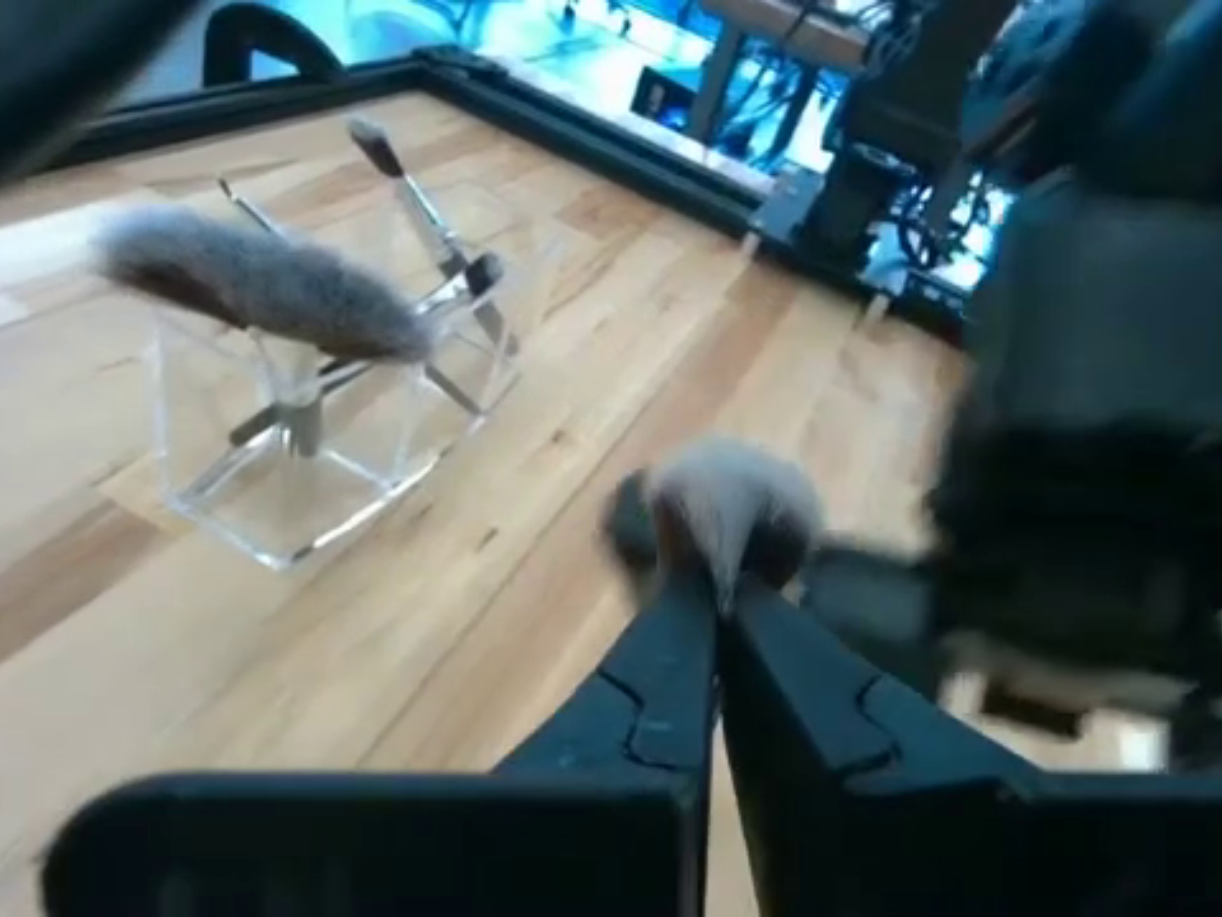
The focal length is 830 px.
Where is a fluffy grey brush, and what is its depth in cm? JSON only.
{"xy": [734, 508], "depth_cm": 11.4}
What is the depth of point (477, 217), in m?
0.539
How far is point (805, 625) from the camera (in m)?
0.087
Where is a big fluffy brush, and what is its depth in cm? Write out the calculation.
Location: (232, 271)
Edge pixels: (255, 327), (282, 236)
Apparent span = sqrt((282 - 255)**2 + (327 - 236)**2) = 95 px
Physical span ~ 2.3 cm
Depth = focal length * physical span / apparent span = 830 * 2.3 / 95 = 20.1 cm
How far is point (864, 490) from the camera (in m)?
0.437
